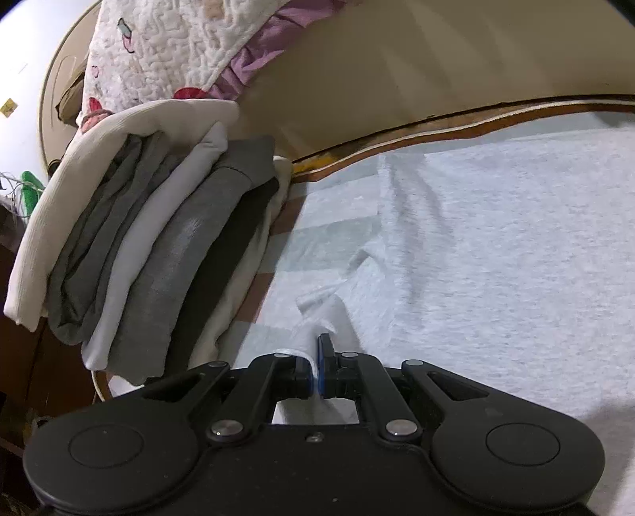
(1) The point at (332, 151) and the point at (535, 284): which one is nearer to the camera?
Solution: The point at (535, 284) is nearer the lens.
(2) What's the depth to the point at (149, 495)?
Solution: It's roughly 3.4 centimeters from the lens.
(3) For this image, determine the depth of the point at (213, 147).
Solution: I'd estimate 31.6 centimeters.
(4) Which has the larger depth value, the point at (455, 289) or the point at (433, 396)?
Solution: The point at (455, 289), by depth.
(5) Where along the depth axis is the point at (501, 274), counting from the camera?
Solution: 17.7 centimeters, roughly.
